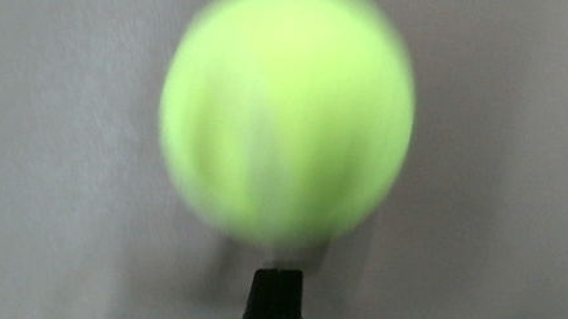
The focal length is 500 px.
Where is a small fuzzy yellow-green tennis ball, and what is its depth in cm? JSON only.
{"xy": [285, 113], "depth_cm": 15.2}
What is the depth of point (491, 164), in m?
0.168
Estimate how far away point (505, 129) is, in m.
0.169
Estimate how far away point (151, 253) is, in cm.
15.6
